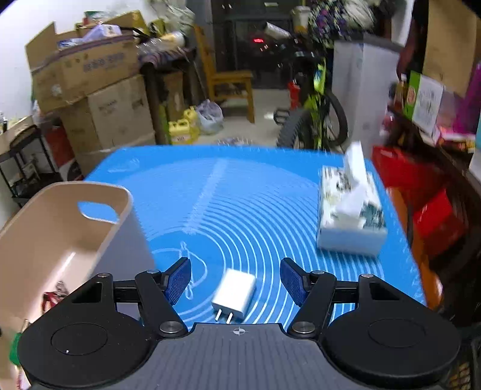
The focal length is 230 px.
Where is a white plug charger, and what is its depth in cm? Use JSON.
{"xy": [236, 292], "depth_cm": 22.4}
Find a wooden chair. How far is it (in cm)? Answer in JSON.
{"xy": [231, 76], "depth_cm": 161.1}
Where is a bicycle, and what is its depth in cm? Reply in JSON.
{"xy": [319, 120], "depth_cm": 76.2}
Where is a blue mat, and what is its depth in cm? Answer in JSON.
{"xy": [240, 195], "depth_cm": 38.5}
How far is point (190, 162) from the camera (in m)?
0.48
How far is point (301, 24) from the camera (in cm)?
166.9
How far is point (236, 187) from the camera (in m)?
0.40
